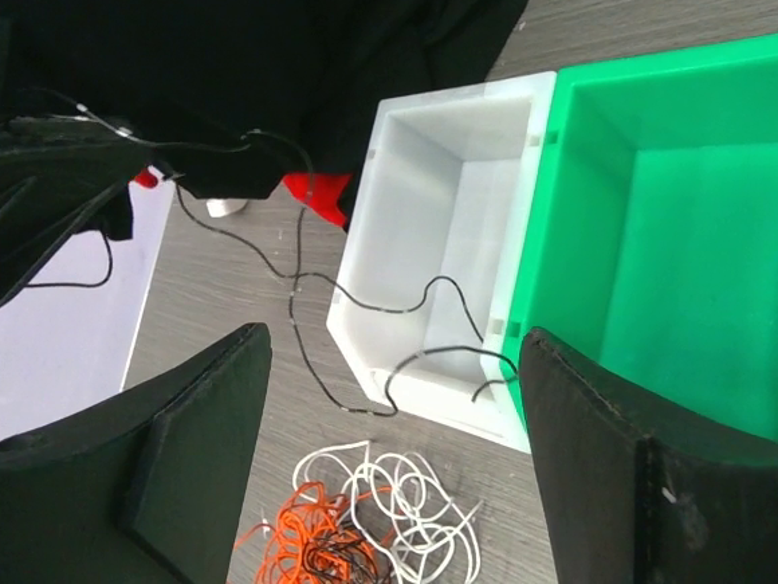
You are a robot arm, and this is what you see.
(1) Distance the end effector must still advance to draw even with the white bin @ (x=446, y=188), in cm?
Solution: 20.9
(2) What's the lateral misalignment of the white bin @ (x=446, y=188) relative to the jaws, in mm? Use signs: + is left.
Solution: -33
